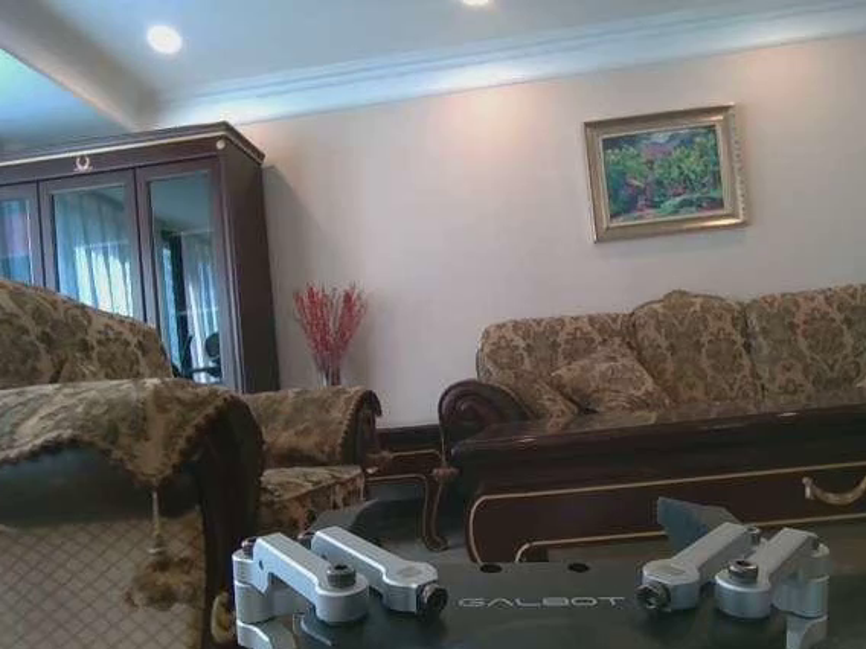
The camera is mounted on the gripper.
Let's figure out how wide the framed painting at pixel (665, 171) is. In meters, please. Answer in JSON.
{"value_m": 0.784}
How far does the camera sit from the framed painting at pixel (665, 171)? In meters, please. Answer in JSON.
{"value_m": 3.177}
